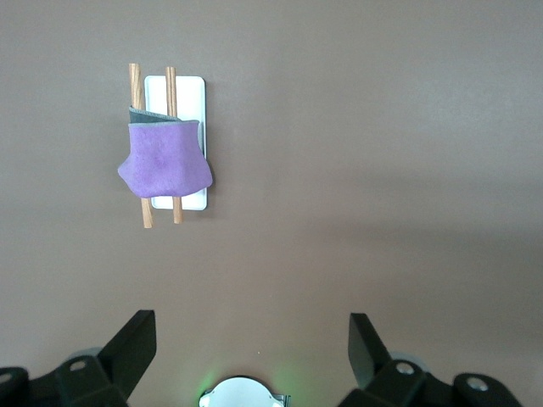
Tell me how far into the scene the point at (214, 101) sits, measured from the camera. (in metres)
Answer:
Around 0.586 metres
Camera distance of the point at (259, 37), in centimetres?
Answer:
Around 55.8 centimetres
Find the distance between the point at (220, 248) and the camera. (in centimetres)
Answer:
Around 65.2 centimetres
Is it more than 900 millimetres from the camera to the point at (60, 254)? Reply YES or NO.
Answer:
NO
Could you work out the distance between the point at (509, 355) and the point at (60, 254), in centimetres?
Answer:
Around 95.3 centimetres
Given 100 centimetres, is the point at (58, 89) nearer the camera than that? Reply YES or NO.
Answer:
YES
